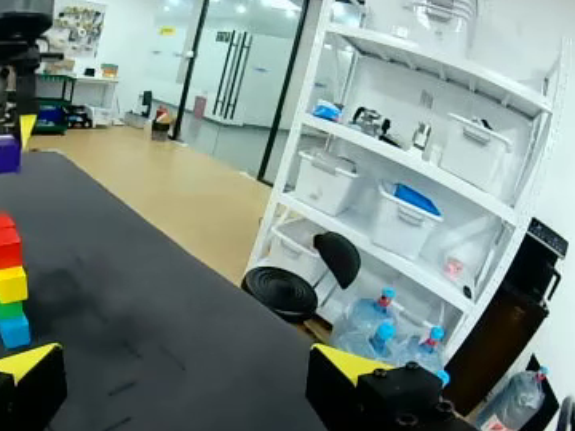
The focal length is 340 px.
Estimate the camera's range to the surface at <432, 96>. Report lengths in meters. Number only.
1.61
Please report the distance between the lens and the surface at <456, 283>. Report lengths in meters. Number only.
1.35
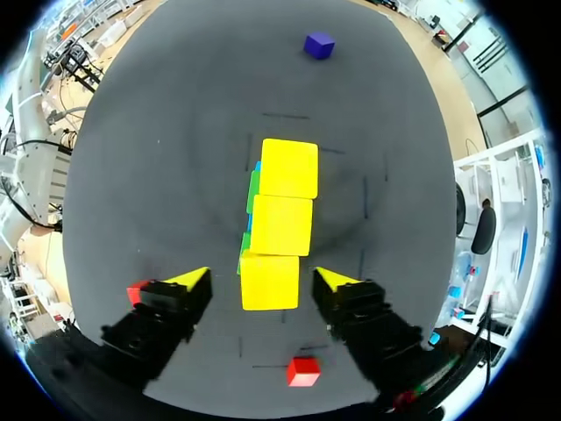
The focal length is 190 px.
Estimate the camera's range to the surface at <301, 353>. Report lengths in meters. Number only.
0.17
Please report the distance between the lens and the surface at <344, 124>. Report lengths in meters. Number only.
0.19
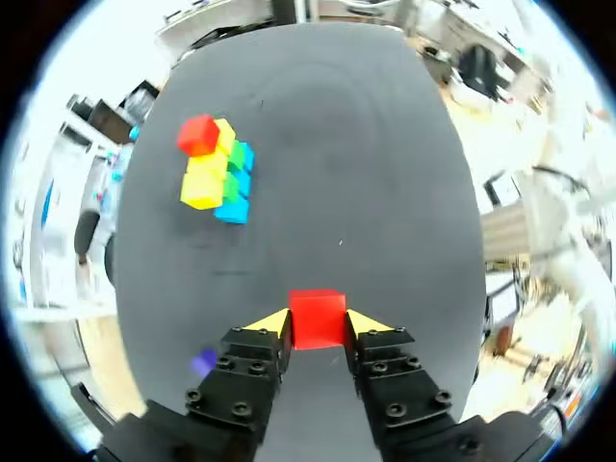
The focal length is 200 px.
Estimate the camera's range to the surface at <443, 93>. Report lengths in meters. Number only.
1.15
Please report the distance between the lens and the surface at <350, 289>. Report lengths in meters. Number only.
0.23
